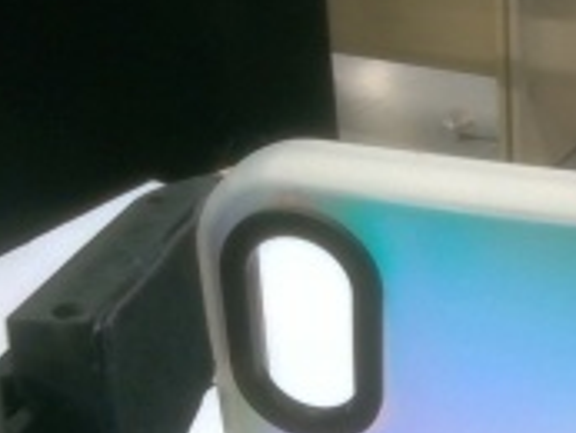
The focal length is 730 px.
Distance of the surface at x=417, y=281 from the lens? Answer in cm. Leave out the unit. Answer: 7.5
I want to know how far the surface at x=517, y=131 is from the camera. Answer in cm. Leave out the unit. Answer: 178.4
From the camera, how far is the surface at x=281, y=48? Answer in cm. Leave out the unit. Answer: 152.1
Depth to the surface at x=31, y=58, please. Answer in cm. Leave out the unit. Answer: 132.9
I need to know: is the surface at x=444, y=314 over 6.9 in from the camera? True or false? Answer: false
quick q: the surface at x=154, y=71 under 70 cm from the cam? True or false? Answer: false
